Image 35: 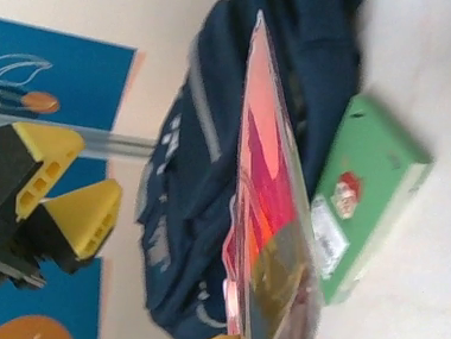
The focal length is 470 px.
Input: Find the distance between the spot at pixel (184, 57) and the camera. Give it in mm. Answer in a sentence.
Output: In this image, the depth of the spot at pixel (184, 57) is roughly 771 millimeters.
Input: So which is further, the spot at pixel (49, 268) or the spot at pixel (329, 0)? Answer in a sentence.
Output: Of the spot at pixel (49, 268) and the spot at pixel (329, 0), the one with the larger depth is the spot at pixel (49, 268).
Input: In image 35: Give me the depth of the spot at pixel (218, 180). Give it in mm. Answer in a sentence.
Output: From the lens, the spot at pixel (218, 180) is about 419 millimeters away.
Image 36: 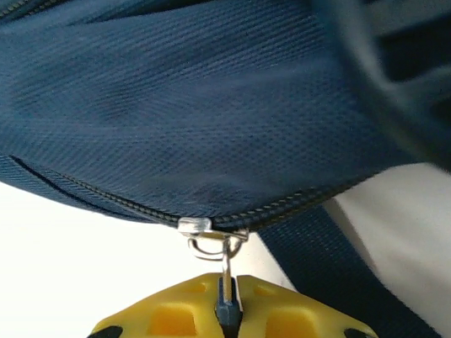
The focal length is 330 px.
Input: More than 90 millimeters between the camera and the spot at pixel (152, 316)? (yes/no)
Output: no
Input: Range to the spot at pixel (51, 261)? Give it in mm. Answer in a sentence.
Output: The picture puts the spot at pixel (51, 261) at a depth of 172 millimeters.
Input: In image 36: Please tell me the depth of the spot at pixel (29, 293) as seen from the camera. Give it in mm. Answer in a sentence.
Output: As far as I can tell, the spot at pixel (29, 293) is 170 millimeters from the camera.
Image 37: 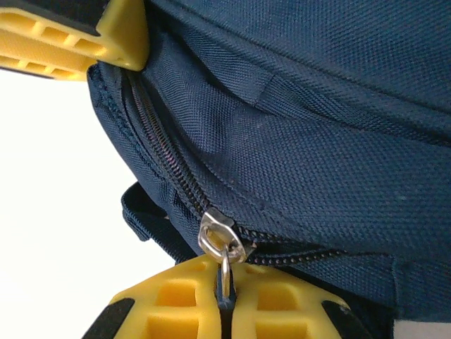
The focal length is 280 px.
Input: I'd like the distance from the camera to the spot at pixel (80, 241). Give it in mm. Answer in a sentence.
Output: As far as I can tell, the spot at pixel (80, 241) is 161 millimeters from the camera.
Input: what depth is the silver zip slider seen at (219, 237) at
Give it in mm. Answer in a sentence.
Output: The silver zip slider seen at (219, 237) appears at a camera distance of 77 millimeters.
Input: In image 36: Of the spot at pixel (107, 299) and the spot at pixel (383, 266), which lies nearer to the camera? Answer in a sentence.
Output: Between the spot at pixel (107, 299) and the spot at pixel (383, 266), the one closer to the camera is the spot at pixel (383, 266).
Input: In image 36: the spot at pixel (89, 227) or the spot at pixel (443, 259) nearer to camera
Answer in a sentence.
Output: The spot at pixel (89, 227) and the spot at pixel (443, 259) differ in depth, and the closer of them is the spot at pixel (443, 259).
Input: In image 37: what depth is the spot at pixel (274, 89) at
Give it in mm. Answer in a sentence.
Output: The spot at pixel (274, 89) sits 76 millimeters from the camera.
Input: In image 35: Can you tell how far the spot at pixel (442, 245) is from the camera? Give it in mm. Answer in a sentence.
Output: The spot at pixel (442, 245) sits 279 millimeters from the camera.
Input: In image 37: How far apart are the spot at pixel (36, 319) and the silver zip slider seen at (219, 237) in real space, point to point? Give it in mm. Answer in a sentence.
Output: The silver zip slider seen at (219, 237) lies at a distance from the spot at pixel (36, 319) of about 147 millimeters.
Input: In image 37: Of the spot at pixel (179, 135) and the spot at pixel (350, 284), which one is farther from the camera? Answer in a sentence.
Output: Of the two, the spot at pixel (350, 284) and the spot at pixel (179, 135), the farther is the spot at pixel (179, 135).
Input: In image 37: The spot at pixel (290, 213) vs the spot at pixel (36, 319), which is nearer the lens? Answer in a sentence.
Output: Of the spot at pixel (36, 319) and the spot at pixel (290, 213), the one nearer the lens is the spot at pixel (290, 213).
